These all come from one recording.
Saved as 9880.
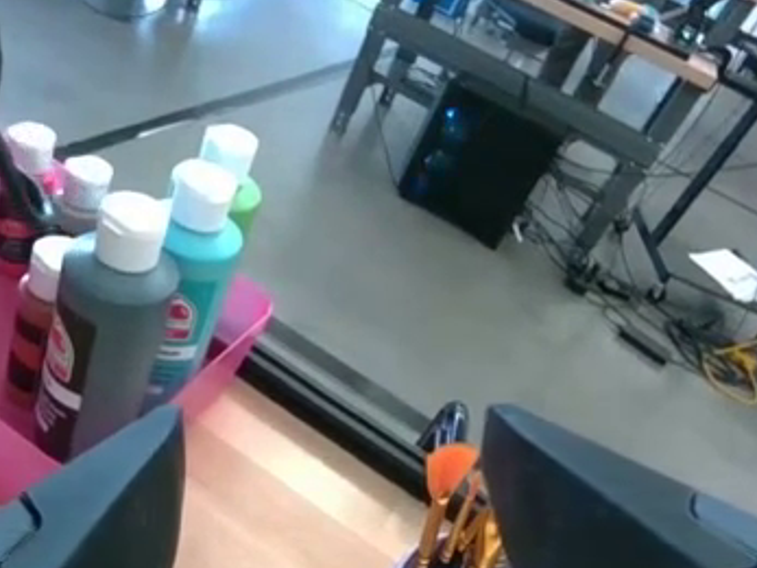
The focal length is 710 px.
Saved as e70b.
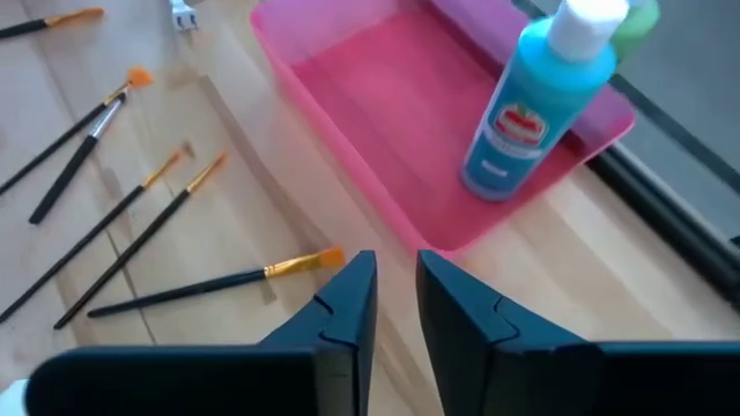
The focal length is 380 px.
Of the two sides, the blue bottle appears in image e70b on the right.
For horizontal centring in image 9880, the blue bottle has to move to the right.
